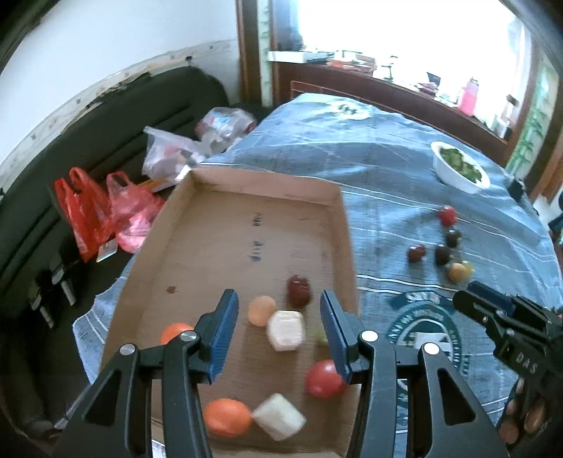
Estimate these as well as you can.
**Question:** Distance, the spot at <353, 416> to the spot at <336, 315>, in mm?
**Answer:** 106 mm

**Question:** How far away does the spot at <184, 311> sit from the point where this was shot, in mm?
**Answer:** 188 mm

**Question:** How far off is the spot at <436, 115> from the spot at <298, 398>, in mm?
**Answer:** 962 mm

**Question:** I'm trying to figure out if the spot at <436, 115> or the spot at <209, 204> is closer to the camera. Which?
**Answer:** the spot at <209, 204>

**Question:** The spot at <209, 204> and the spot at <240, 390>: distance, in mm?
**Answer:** 222 mm

